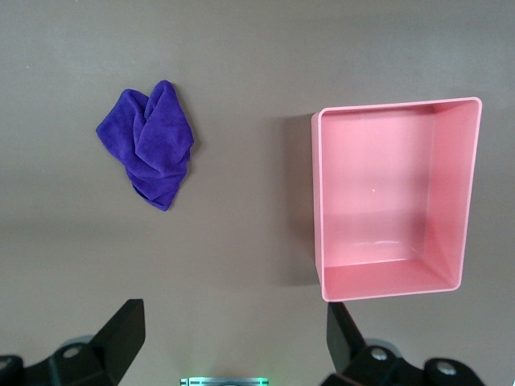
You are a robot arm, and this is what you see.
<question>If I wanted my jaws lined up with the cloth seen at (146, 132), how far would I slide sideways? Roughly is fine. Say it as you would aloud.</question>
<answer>one hundred sixty-eight millimetres left</answer>
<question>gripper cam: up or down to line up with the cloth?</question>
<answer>up</answer>
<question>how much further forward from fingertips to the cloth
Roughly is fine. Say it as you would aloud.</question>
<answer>three hundred fifty-two millimetres</answer>
